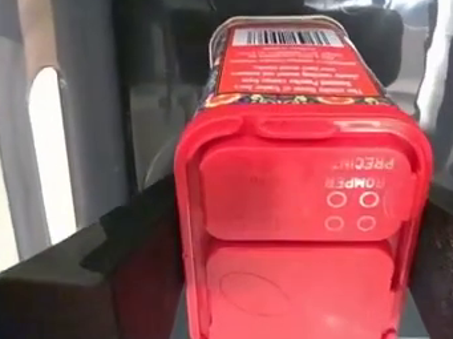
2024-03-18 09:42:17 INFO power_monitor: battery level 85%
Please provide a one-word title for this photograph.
Tin

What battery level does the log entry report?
85%

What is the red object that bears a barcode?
A tin with a plastic lid

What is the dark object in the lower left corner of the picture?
A gripper jaw

